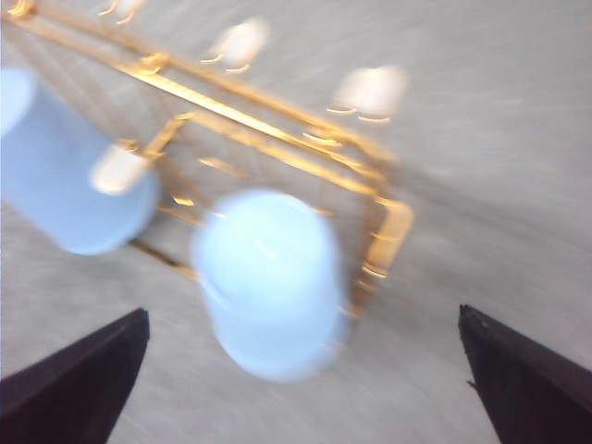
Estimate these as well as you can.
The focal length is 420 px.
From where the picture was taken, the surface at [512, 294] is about 29.7 centimetres away.
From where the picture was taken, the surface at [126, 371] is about 8.6 centimetres away.
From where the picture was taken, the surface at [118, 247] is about 34.5 centimetres away.
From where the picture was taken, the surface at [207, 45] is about 42.6 centimetres away.
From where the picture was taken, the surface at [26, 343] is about 32.1 centimetres away.
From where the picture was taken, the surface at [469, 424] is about 9.1 centimetres away.
